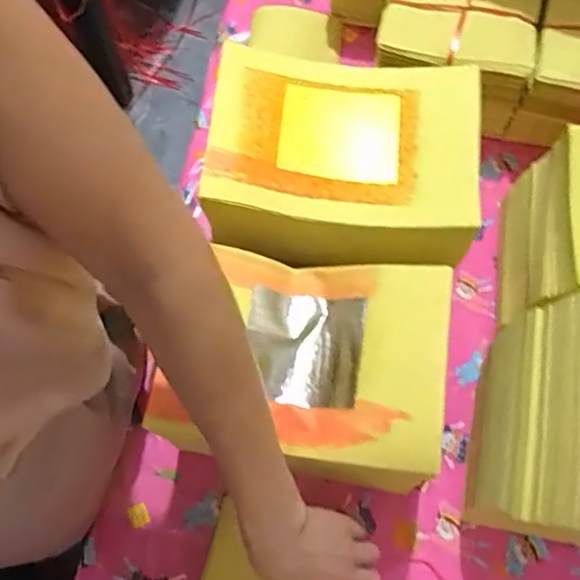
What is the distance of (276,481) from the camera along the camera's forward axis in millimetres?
381

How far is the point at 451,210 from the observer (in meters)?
0.473

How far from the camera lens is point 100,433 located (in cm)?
47.5

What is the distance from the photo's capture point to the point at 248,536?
1.293 ft

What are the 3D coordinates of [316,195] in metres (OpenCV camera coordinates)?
(0.022, -0.079, 0.492)

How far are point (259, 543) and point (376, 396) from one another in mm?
134

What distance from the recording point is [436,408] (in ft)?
1.401

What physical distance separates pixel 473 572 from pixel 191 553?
0.270 m

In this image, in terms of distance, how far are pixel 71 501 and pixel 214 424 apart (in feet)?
0.648

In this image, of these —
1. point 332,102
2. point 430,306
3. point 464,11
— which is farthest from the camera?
point 464,11

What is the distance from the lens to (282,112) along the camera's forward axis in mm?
514

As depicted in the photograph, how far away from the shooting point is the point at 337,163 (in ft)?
1.648

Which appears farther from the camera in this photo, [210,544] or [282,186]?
[210,544]

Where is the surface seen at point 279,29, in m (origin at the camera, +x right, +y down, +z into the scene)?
(-0.014, -0.332, 0.744)

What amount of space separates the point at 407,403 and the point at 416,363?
32 millimetres

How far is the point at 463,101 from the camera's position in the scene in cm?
50.1

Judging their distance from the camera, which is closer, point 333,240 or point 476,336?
point 333,240

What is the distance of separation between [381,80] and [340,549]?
40.5 centimetres

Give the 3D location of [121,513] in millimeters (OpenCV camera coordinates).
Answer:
(-164, 218, 568)

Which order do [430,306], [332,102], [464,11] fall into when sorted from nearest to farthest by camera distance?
[430,306] < [332,102] < [464,11]

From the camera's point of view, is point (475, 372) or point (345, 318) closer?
point (345, 318)

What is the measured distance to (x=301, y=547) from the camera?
432 millimetres
